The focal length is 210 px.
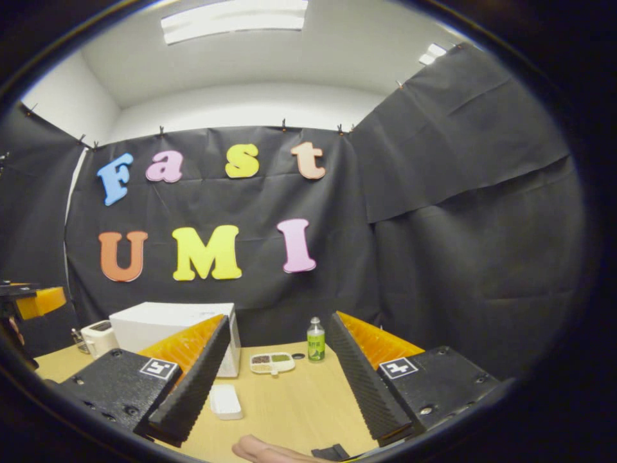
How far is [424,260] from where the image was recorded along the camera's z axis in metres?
0.725

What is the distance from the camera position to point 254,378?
486 mm

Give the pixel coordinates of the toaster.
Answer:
[98,337]

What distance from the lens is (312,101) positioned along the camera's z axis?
168.4 cm

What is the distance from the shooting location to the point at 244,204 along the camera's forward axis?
1032mm

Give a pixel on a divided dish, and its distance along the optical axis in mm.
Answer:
[272,363], 596 mm

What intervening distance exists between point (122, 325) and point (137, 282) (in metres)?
0.432

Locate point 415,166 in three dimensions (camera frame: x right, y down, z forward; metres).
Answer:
(0.470, -0.308, 0.759)

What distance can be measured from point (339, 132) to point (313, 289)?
45.17 inches

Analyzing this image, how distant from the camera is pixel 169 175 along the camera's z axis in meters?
0.925

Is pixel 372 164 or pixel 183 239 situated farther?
pixel 372 164

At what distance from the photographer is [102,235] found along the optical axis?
67.2 centimetres

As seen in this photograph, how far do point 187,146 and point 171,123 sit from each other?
1.357ft

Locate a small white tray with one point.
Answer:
(225, 401)

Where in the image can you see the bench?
(297, 405)

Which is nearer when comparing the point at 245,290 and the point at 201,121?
the point at 245,290

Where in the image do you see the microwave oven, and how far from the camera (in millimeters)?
(168, 325), 452 millimeters

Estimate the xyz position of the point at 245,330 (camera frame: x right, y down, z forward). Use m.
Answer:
(-0.291, 0.550, 0.863)

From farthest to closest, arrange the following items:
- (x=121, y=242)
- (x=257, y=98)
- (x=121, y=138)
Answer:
(x=257, y=98) → (x=121, y=138) → (x=121, y=242)

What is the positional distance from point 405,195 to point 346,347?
867 millimetres

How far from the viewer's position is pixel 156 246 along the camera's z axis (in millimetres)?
831

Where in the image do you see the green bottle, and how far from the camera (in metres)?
[315,338], 0.603 metres

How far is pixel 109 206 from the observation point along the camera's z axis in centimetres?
71.3
